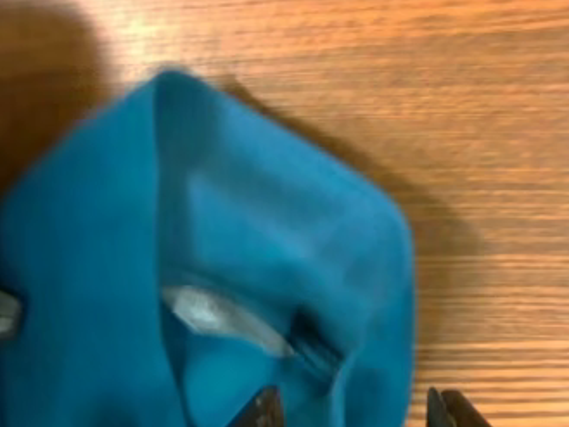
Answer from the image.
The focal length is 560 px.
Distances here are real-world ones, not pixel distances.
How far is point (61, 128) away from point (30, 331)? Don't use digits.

Eight centimetres

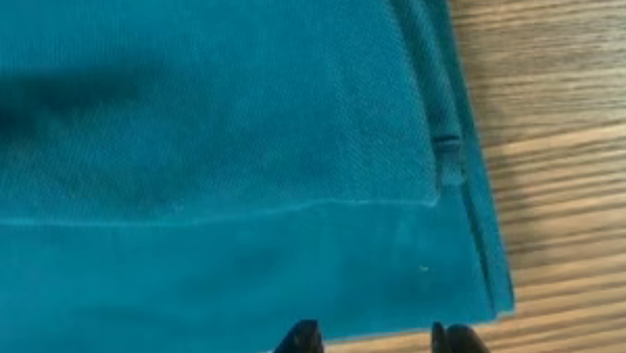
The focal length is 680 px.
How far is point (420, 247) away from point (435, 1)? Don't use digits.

Eight centimetres

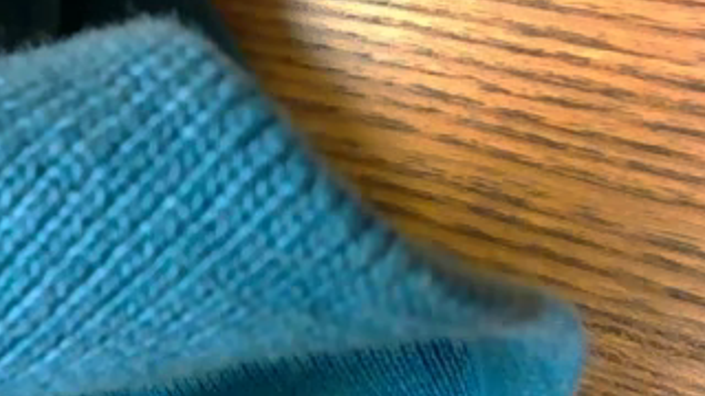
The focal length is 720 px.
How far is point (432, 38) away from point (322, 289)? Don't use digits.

Four centimetres

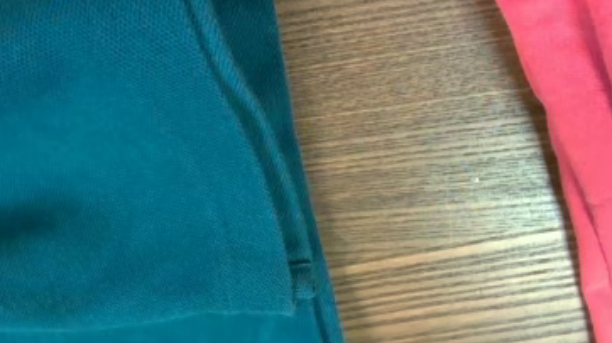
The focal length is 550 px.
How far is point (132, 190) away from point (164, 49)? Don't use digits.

Five centimetres

